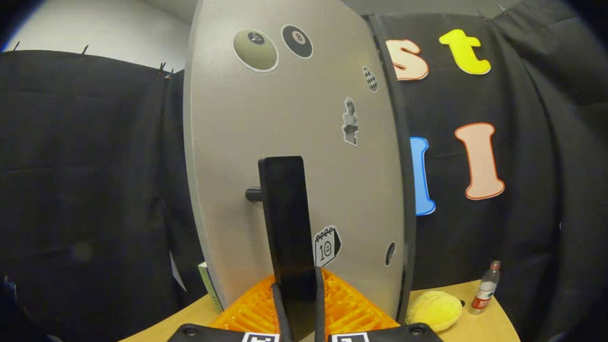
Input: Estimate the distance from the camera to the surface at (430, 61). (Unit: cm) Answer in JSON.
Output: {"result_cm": 66.5}
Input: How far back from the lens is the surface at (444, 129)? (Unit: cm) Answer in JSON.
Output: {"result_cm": 66.3}
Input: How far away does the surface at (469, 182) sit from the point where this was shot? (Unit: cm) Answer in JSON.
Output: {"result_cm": 62.8}
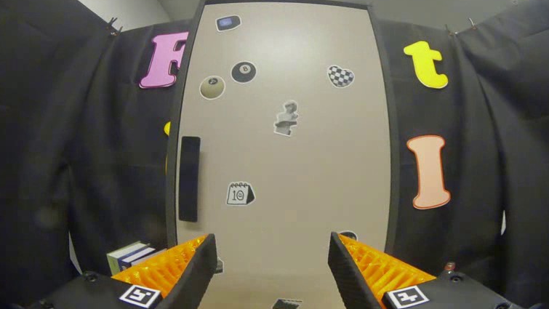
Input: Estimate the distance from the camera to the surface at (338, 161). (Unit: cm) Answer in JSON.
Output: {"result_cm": 35.3}
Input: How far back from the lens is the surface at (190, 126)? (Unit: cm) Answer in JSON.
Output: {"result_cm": 34.8}
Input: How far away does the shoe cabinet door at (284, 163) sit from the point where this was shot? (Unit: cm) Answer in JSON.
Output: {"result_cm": 35.1}
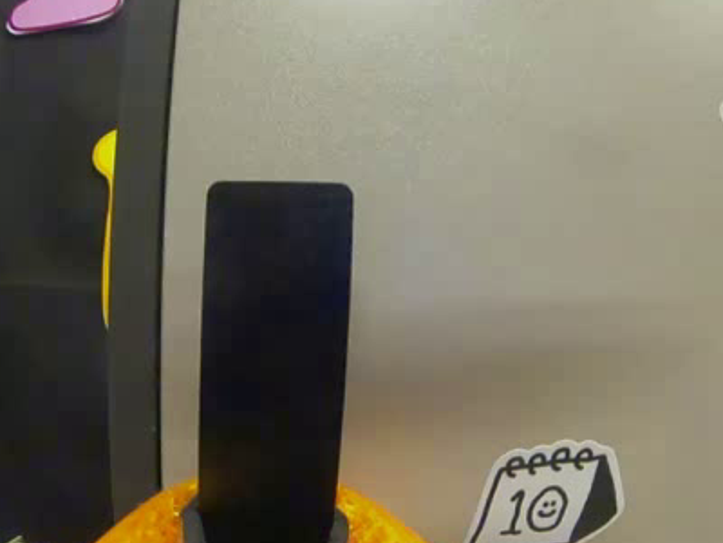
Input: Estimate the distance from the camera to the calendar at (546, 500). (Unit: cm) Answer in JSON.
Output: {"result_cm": 14.5}
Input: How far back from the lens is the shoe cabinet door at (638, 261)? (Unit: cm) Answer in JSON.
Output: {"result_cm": 14.4}
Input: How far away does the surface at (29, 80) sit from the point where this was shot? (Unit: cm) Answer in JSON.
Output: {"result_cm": 62.8}
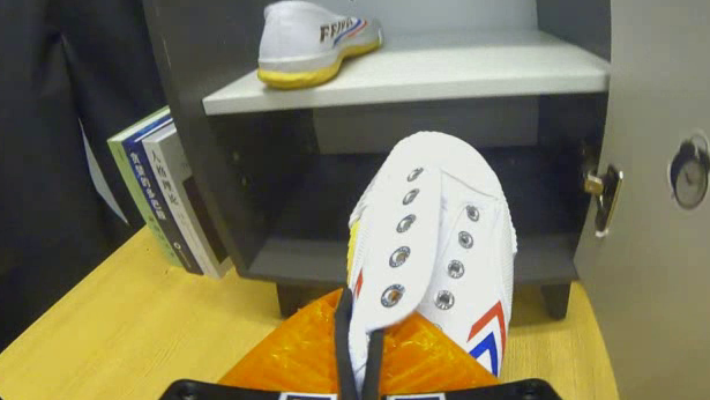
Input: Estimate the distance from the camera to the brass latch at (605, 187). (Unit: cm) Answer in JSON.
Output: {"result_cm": 22.6}
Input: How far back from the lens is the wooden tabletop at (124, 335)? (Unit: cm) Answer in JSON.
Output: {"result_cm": 41.4}
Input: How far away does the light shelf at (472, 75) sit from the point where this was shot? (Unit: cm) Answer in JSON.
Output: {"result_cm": 23.9}
